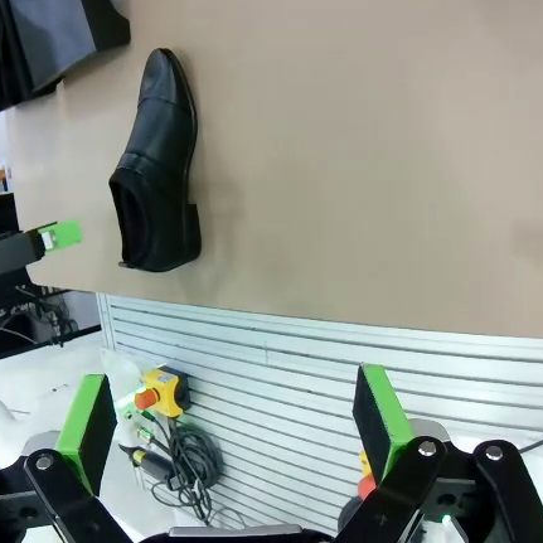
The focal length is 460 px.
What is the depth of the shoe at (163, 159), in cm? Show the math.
Physical span ≈ 8.5 cm
Edge pixels: (119, 161), (191, 159)
Span in pixels = √((191 - 119)² + (161 - 159)²) = 72 px
Depth = focal length × physical span / span in pixels = 460 × 8.5 / 72 = 54.3 cm
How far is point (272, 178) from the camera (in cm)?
47.7
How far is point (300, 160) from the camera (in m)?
0.450
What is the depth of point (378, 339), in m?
0.572
